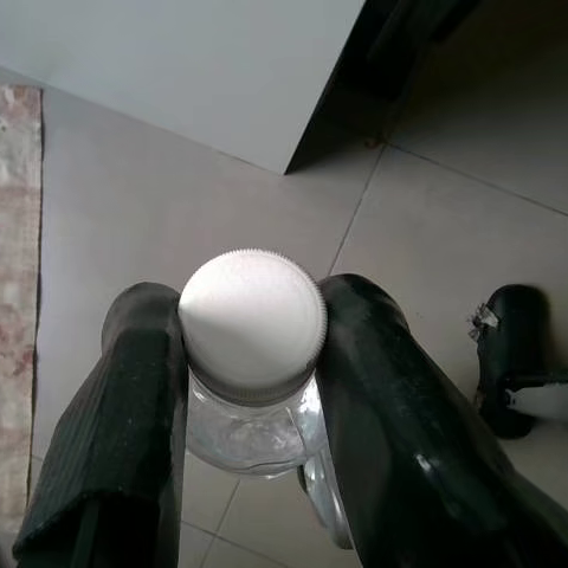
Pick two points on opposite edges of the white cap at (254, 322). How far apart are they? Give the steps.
True size ≈ 2.8 cm
Edge pixels: (240, 251), (270, 403)
Size in the image = √((270 - 240)² + (403 - 251)²) = 155 px
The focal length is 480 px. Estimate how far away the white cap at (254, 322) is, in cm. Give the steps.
Depth = focal length × true size / size in the image = 480 × 2.8 / 155 = 8.7 cm
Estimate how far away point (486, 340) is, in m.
0.618
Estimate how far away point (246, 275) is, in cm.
8.6
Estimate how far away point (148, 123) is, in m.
0.654
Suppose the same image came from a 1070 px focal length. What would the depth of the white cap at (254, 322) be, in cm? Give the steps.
Depth = focal length × true size / size in the image = 1070 × 2.8 / 155 = 19.3 cm
